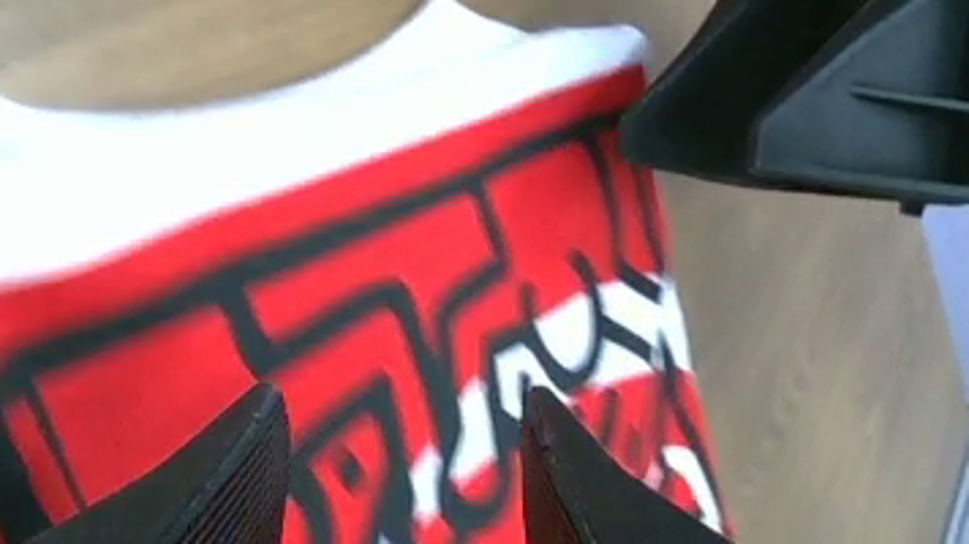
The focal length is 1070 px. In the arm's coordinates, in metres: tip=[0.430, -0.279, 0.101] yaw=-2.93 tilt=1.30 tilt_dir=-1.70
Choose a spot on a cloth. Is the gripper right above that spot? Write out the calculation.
Cloth: pixel (20, 303)
Where the gripper would land: (141, 439)
Offset right in the picture ≈ -0.027 m
Offset up in the picture ≈ 0.019 m
Picture right, in the arm's axes = (cos(yaw), sin(yaw)) = (cos(-2.93), sin(-2.93)) = (-0.978, -0.210)
Picture up, in the arm's axes = (-sin(yaw), cos(yaw)) = (0.210, -0.978)
Move = offset right × picture right + offset up × picture up = -0.027 × (-0.978, -0.210) + 0.019 × (0.210, -0.978) = (0.030, -0.013) m
Goal = tip + move = (0.430, -0.279) + (0.030, -0.013) = (0.460, -0.292) m
Length of the move = √(0.030² + (-0.013)²) = 0.033 m
Lined up (within 0.02 m)? 0.033 ≥ 0.02, so no
